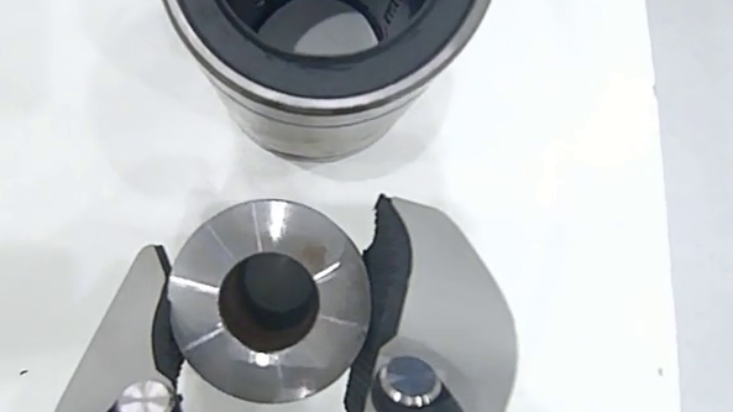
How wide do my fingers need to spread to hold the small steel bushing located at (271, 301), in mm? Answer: roughly 35 mm
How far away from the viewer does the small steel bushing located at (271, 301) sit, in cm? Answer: Roughly 10.3 cm.
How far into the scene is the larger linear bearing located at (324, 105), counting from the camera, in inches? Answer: 3.4 in, roughly.
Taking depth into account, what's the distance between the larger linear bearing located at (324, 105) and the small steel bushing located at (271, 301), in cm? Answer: 3.5 cm
